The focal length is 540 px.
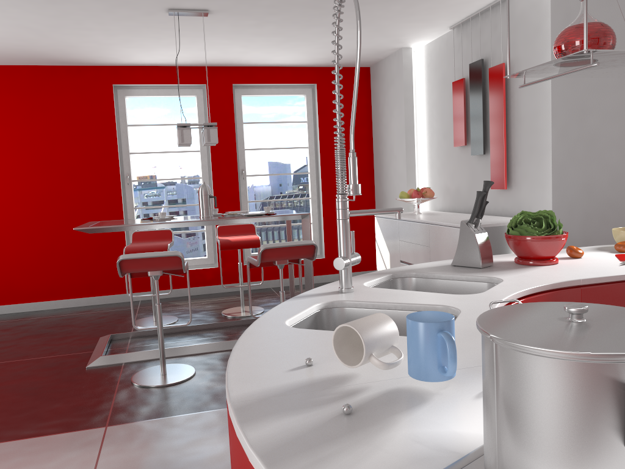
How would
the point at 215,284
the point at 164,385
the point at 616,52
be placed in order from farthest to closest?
1. the point at 215,284
2. the point at 164,385
3. the point at 616,52

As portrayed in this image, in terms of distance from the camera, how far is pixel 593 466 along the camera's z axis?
46 cm

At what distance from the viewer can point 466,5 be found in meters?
4.40

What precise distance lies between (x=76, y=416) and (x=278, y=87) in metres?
4.53

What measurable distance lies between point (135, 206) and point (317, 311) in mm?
5045

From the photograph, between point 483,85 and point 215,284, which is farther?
point 215,284

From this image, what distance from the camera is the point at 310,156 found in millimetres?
6622

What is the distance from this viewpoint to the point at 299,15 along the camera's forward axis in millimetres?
4443

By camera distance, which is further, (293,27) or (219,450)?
(293,27)

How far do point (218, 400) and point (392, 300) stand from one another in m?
1.91

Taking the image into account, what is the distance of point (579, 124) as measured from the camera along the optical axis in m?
3.34

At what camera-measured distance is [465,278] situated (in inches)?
75.6

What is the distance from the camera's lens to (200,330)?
473 cm

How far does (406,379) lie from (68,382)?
325 centimetres

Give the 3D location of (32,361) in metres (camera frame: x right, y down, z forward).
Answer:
(-2.11, 0.96, 4.06)

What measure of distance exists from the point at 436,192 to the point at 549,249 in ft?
12.1

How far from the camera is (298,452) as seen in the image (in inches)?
28.2

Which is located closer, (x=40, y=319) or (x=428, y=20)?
(x=428, y=20)

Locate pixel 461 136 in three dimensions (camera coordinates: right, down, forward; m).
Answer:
(1.37, -0.90, 4.96)

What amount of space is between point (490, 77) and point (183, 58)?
10.3 ft

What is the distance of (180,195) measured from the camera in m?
6.28

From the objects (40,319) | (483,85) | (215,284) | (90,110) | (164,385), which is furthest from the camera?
(215,284)

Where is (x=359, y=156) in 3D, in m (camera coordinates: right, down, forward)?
(0.58, -0.97, 6.67)
